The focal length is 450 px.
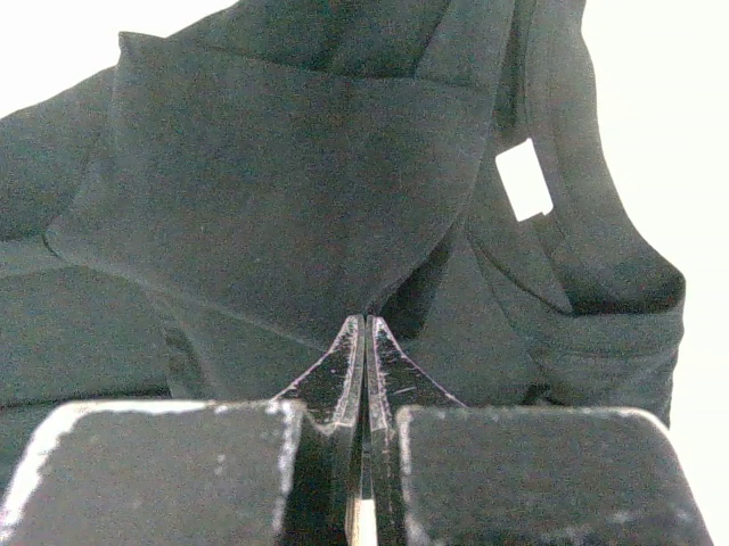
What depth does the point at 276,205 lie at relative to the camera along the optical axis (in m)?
0.222

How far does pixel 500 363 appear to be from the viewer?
23.9 cm

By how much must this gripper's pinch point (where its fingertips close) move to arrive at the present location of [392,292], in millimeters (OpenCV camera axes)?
(12, -9, 66)

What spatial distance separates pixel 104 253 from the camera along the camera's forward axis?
236mm

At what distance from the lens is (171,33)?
225 mm

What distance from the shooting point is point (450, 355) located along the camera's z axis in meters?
0.242

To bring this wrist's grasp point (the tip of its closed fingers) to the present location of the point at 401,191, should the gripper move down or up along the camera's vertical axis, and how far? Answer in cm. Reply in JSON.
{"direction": "up", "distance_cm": 5.6}

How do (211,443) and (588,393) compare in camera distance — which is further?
(588,393)

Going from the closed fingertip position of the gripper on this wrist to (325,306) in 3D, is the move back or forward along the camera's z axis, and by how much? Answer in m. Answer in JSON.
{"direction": "forward", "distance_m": 0.071}

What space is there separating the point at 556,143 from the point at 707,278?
0.331 ft

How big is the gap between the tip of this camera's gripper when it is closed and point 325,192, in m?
0.092

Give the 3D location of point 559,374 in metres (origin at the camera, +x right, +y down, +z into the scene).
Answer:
(0.098, 0.051, 0.228)

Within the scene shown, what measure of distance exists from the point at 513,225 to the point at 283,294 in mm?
118

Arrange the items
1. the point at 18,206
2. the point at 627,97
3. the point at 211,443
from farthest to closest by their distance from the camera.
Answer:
1. the point at 18,206
2. the point at 627,97
3. the point at 211,443

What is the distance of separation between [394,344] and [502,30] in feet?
0.496

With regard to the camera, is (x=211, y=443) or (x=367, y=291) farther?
(x=367, y=291)

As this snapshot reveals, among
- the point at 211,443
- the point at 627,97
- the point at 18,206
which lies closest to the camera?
the point at 211,443

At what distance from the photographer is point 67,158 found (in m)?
0.246

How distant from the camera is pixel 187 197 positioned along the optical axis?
22.7 centimetres

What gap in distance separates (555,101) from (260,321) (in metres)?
0.175

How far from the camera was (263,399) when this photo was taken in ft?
0.883

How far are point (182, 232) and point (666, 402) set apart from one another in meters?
0.261

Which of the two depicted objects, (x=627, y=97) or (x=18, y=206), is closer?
(x=627, y=97)

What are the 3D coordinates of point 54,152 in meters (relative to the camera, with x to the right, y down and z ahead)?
(-0.176, -0.069, 0.246)

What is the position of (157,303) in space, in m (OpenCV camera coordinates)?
(-0.126, 0.016, 0.263)

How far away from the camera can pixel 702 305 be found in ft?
0.716

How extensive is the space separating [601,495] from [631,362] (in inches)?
8.51
